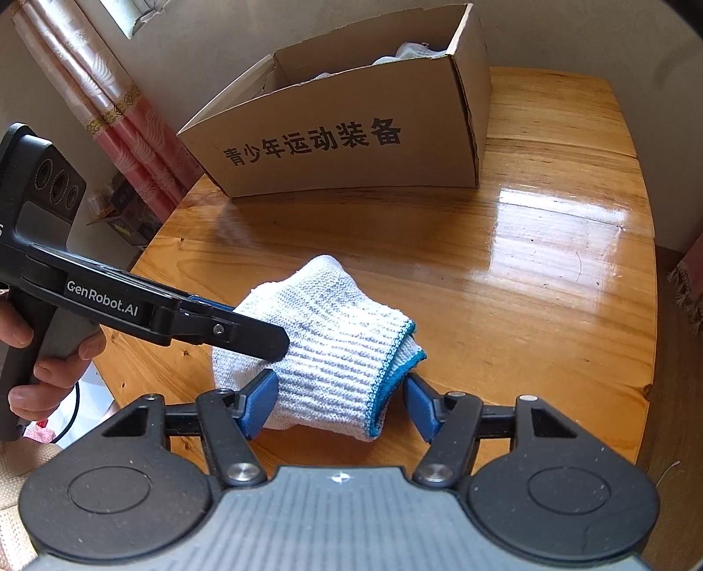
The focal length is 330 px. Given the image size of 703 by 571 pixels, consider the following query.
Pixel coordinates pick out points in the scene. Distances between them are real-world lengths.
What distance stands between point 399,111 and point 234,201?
0.776 feet

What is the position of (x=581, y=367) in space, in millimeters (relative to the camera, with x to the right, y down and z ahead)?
(123, 35, 133)

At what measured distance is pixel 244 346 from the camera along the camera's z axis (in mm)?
144

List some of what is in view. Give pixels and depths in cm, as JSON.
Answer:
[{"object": "box", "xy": [351, 153], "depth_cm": 24.5}, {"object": "teal cuff", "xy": [390, 374], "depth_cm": 13.2}, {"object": "table", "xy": [527, 263], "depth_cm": 17.8}]

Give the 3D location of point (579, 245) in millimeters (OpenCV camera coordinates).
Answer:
(150, -35, 167)

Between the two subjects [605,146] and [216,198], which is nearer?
[605,146]

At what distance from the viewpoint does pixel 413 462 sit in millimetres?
149

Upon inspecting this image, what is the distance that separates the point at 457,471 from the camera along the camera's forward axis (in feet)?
0.177

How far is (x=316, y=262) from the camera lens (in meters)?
0.169

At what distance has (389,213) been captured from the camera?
0.808 ft

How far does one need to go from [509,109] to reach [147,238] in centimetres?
146.1

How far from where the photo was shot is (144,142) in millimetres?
911

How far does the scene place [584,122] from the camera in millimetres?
216

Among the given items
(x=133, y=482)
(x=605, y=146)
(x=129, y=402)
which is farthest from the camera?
(x=129, y=402)

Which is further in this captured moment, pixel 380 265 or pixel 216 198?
pixel 216 198

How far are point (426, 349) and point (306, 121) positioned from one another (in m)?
0.192

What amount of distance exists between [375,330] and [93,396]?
33.22 inches

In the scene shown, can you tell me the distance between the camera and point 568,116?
227mm
